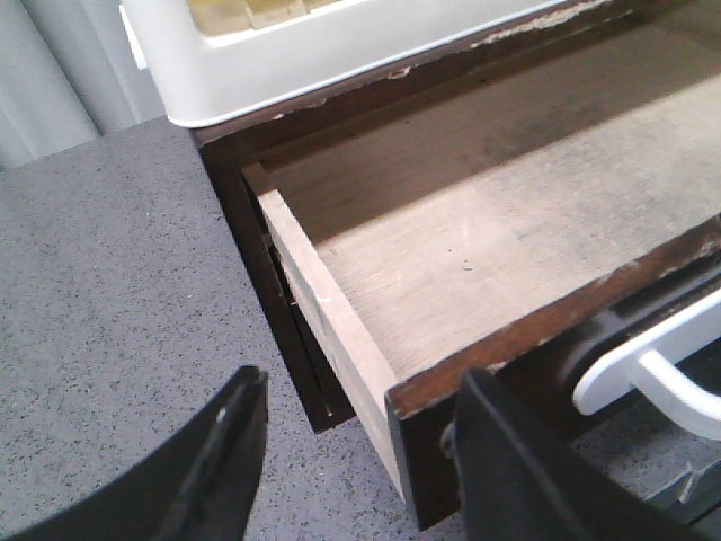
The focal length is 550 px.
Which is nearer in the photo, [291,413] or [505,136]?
[505,136]

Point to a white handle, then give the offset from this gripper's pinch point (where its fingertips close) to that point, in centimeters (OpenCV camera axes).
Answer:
[653, 361], offset (8.5, 0.0, 4.6)

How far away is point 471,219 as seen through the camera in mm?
288

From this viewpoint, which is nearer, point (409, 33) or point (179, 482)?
point (179, 482)

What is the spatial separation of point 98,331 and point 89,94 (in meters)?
0.353

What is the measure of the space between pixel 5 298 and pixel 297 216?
348 mm

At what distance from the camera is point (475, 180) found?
1.006ft

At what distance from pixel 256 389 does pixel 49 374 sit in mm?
387

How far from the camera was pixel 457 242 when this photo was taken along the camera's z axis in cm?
27.7

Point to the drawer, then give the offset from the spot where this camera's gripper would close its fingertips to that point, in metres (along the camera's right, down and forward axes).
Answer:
[507,249], offset (0.072, -0.032, 0.155)

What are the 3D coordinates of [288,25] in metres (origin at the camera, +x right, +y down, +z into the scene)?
(-0.026, -0.081, 0.203)

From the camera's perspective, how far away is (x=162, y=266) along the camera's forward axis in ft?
1.596

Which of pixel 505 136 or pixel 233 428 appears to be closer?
pixel 233 428

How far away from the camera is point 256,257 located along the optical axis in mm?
246

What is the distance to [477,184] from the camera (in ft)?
1.002

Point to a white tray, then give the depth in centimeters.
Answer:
[339, 51], 21.6 centimeters

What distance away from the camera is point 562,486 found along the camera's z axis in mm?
73

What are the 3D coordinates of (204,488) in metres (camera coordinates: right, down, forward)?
(-0.020, 0.031, 0.072)

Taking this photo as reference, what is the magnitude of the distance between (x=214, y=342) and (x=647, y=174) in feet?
1.002

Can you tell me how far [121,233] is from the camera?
532mm
